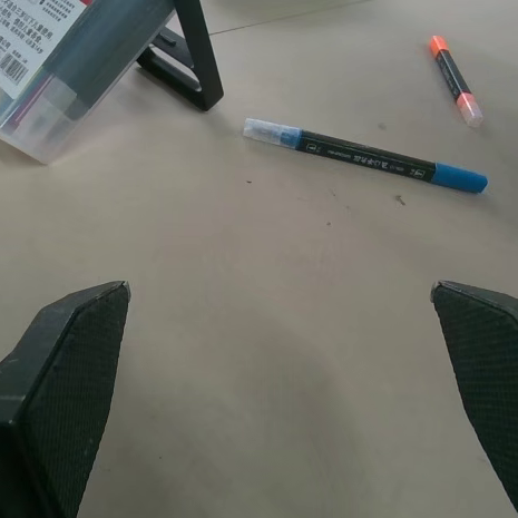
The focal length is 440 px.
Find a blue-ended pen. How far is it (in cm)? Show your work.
Pixel: (300, 139)
Edge pixels: (245, 126), (486, 185)
Size in pixels = sqrt((486 - 245)^2 + (185 - 126)^2) = 248 px
Actual size: about 14.3 cm
Distance = focal length * actual size / size in pixels = 440 * 14.3 / 248 = 25.4 cm
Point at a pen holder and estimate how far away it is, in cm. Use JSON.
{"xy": [30, 64], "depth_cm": 18.6}
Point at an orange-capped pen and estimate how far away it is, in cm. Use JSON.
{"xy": [466, 103], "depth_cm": 31.9}
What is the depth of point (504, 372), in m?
0.074
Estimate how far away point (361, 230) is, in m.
0.217
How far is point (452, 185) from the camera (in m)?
0.252
